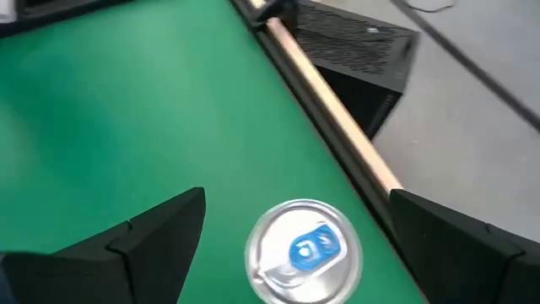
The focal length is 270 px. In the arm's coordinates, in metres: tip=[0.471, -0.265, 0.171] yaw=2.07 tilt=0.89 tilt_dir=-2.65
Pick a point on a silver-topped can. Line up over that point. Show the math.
Silver-topped can: pixel (305, 258)
Spot straight below the gripper: (295, 218)
Gap right in the image ≈ 0.004 m
Gap up in the image ≈ -0.018 m
Image right, in the arm's axes = (cos(yaw), sin(yaw)) = (cos(2.07), sin(2.07)) = (-0.479, 0.878)
Image up, in the arm's axes = (-sin(yaw), cos(yaw)) = (-0.878, -0.479)
Move = gap right * image right + gap up * image up = 0.004 * (-0.479, 0.878) + (-0.018) * (-0.878, -0.479) = (0.014, 0.012) m
Goal = tip + move = (0.471, -0.265) + (0.014, 0.012) = (0.485, -0.253) m
Length of the move = sqrt(0.014^2 + 0.012^2) = 0.018 m
Lined up already (within 0.02 m)? 0.018 < 0.02, so yes
